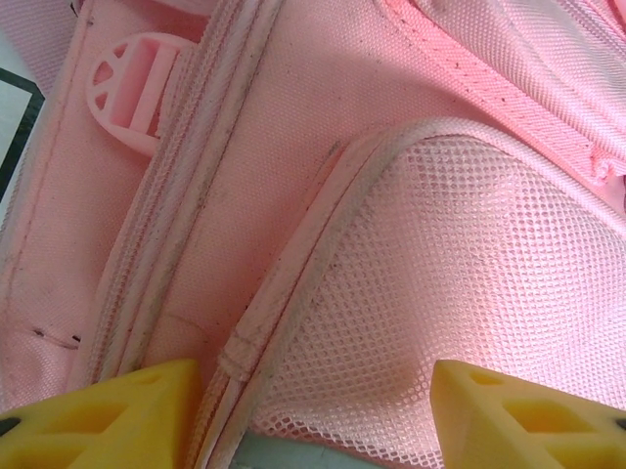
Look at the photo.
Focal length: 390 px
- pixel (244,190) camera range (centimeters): 9
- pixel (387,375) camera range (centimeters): 9
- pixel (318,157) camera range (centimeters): 10
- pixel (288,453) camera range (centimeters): 8
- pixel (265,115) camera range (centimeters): 9
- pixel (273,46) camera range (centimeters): 9
